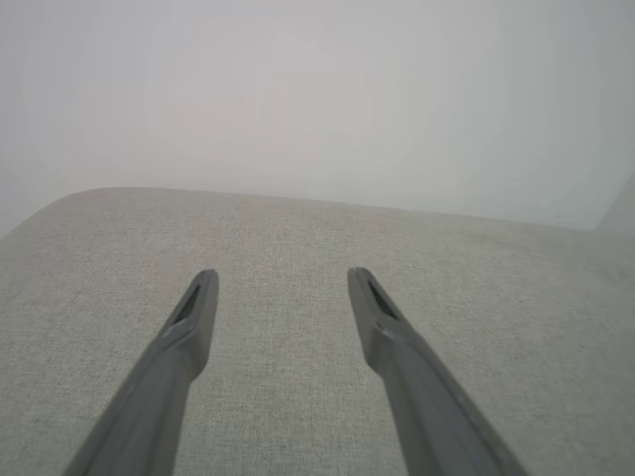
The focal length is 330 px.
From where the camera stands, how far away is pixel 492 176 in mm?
679

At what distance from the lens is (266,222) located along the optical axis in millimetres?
394

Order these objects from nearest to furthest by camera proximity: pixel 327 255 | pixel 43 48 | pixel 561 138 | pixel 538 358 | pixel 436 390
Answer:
pixel 436 390, pixel 538 358, pixel 327 255, pixel 43 48, pixel 561 138

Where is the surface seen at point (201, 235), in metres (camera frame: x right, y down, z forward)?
(-0.130, -0.004, 0.354)

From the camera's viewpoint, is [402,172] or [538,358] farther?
[402,172]

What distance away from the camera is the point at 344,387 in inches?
8.86

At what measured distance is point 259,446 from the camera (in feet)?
0.620

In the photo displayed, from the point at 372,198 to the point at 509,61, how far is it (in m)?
0.322

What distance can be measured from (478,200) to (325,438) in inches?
24.99

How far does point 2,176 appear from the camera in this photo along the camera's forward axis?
1.836ft

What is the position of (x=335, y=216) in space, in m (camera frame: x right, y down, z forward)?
(0.022, -0.029, 0.431)

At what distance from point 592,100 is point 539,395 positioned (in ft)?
2.043

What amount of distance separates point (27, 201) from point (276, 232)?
582 millimetres

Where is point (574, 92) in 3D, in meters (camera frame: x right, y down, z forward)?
(0.458, -0.260, 0.606)

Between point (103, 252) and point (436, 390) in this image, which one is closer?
point (436, 390)

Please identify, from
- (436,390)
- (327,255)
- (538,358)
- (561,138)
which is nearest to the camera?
(436,390)

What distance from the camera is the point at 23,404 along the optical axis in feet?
0.599

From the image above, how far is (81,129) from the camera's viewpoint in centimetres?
53.4

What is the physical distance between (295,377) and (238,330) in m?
0.058

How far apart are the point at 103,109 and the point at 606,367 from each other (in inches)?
28.45

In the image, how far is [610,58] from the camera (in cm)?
57.9

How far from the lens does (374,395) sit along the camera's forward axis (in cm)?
22.3
